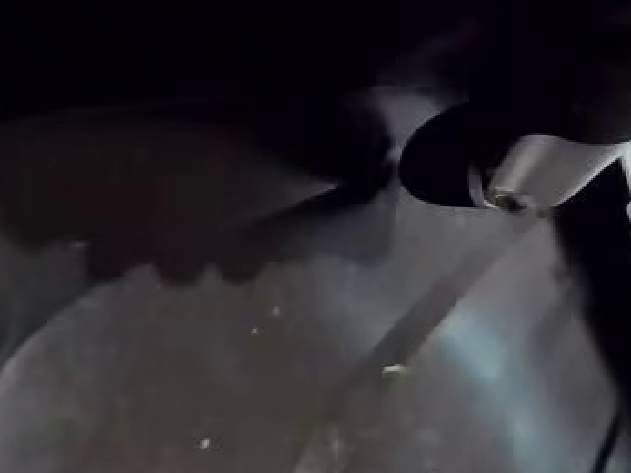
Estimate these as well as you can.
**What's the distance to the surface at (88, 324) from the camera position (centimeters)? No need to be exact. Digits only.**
9

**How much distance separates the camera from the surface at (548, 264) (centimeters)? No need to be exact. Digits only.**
13

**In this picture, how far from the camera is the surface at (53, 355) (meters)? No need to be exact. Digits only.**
0.09

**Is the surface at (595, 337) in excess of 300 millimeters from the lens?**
No

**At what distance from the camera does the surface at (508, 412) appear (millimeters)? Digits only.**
139

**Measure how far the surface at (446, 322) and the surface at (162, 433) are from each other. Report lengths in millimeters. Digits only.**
60

